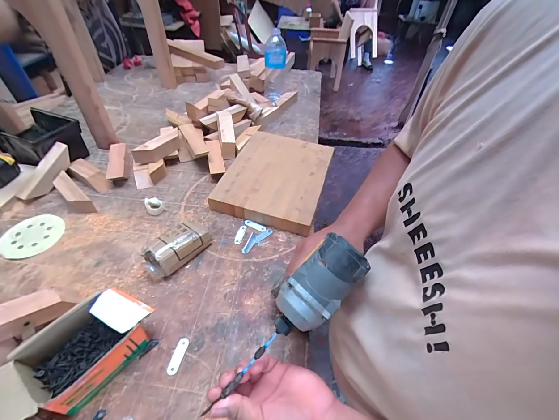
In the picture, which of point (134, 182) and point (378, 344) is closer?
point (378, 344)

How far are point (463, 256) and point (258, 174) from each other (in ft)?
1.825

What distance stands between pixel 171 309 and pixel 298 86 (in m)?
1.069

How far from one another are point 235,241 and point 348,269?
1.239ft

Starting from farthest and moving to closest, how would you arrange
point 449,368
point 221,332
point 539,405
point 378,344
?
1. point 221,332
2. point 378,344
3. point 449,368
4. point 539,405

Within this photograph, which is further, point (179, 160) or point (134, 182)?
point (179, 160)

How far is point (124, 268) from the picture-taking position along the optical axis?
55.3 centimetres

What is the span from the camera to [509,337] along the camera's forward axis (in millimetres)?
148

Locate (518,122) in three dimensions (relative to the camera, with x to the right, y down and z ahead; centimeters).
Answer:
(16.3, -5.9, 18.4)

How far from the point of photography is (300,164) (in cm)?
75.1

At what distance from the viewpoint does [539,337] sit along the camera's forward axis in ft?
0.452

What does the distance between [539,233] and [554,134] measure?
0.208 ft

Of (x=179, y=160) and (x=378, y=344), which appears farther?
(x=179, y=160)

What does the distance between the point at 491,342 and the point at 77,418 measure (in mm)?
520

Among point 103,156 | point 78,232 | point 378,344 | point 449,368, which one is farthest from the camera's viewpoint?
point 103,156

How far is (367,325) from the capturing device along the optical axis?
0.905 feet

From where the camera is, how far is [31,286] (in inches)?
20.35

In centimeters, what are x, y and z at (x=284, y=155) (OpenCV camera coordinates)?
(1.5, -15.9, 77.9)

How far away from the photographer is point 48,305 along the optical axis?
17.41 inches

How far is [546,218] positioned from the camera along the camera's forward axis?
159 mm

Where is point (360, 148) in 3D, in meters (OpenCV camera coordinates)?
(0.759, -0.571, 2.518)

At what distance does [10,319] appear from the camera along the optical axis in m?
0.408

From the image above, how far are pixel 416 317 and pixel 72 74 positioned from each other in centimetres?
90.0
